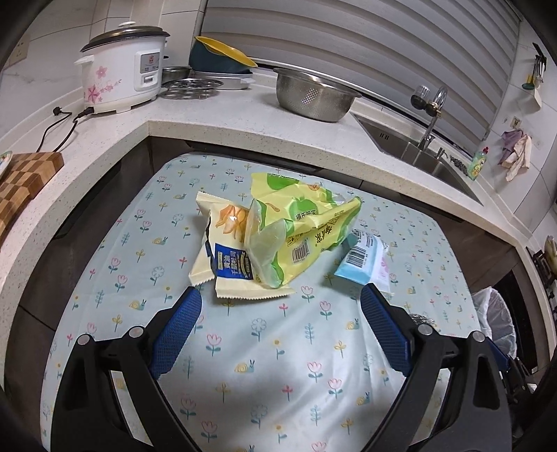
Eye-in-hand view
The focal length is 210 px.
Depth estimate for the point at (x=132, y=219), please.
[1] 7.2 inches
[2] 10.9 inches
2
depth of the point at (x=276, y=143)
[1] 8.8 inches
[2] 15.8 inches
2
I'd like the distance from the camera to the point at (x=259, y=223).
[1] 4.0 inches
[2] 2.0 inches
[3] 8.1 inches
3
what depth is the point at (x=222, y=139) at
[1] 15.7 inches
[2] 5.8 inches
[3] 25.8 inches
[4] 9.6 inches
1
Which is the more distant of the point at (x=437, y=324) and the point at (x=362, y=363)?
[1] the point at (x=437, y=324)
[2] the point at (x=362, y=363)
1
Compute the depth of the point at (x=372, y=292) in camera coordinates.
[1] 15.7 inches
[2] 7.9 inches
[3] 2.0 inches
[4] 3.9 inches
4
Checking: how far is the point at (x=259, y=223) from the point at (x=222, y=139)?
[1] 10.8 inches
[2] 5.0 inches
1
